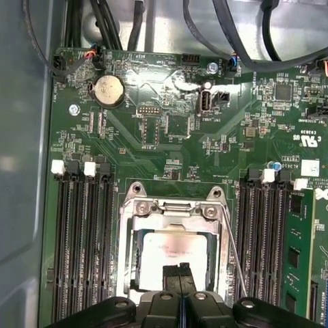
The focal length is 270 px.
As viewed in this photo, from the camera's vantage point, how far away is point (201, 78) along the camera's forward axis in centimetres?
19.2

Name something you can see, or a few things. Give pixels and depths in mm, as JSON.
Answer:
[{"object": "cover", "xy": [170, 214], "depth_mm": 182}, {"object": "cpu", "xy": [165, 248], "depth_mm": 179}]

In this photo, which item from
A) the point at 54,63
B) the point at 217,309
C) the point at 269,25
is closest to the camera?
the point at 217,309

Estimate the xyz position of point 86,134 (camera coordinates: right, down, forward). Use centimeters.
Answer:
(-5.4, -2.1, 18.8)

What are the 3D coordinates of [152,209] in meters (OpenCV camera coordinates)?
(-0.008, 0.031, 0.184)

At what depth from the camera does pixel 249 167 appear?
0.19 meters

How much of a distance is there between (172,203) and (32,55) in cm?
12.7

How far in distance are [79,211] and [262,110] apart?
14.5 cm

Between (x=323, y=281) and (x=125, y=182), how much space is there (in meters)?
0.16

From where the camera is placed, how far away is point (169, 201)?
183mm

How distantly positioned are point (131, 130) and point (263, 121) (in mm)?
93

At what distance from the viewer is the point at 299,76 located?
19.4cm

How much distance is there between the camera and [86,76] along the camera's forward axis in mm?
189

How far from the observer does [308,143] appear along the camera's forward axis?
0.633ft

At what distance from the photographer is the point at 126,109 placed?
0.19 meters

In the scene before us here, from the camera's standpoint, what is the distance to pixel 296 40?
0.21 m

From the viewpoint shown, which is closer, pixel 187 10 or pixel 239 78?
pixel 187 10

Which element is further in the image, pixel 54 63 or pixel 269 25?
pixel 269 25
